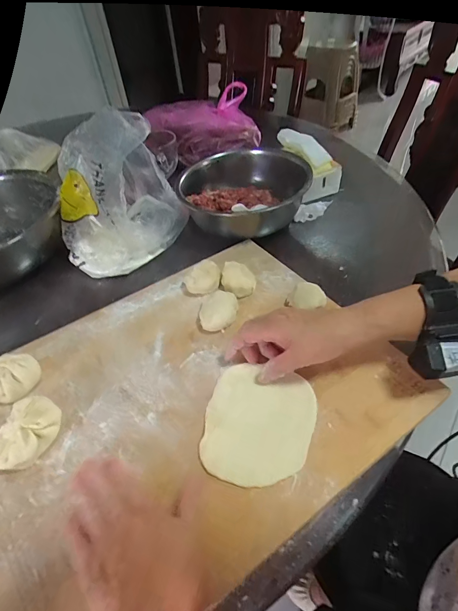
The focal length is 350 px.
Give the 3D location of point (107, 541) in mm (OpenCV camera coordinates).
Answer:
(-93, 181, 267)

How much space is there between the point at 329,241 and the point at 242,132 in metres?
0.333

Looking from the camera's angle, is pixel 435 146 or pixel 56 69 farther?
pixel 56 69

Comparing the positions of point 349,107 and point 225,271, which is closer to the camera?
point 225,271

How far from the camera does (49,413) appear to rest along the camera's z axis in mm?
354

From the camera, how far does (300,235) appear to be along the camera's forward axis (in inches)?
23.45

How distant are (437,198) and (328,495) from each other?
1103mm

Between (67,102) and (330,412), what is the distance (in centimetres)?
194.2

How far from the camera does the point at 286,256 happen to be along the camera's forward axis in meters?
0.532

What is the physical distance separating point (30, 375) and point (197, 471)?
8.55 inches

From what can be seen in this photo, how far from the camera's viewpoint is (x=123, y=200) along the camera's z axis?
22.89 inches

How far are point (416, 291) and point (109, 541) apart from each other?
341 mm

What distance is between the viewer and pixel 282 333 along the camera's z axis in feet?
1.130

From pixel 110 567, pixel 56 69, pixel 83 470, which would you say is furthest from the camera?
pixel 56 69

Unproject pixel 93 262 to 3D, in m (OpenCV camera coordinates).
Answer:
(-0.213, -0.067, 0.549)

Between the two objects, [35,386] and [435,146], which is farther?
[435,146]

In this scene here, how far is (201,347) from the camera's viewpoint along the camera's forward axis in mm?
421

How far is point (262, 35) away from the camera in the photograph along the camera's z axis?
43.42 inches

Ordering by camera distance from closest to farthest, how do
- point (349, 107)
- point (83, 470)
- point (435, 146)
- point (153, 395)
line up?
point (83, 470) < point (153, 395) < point (435, 146) < point (349, 107)

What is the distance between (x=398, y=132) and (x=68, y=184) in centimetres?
97.4

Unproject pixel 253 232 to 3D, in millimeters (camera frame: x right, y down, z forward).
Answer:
(40, -117, 558)

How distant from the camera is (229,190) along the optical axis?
627mm

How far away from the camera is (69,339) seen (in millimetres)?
446
